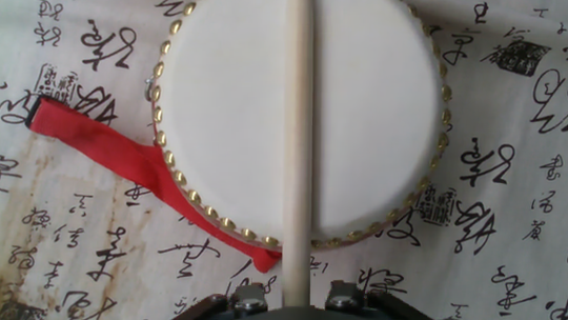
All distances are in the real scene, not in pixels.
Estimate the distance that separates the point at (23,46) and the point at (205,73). approx 19.3 centimeters
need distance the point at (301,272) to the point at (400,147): ~9.0 centimeters
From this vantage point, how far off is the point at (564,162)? About 36.6 centimeters.
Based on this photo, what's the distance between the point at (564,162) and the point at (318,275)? It comes to 21.2 centimeters.
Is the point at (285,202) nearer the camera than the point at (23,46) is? yes
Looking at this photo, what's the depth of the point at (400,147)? I'd say 25.1 centimeters.
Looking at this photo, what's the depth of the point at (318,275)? It's 36.4 centimeters away.
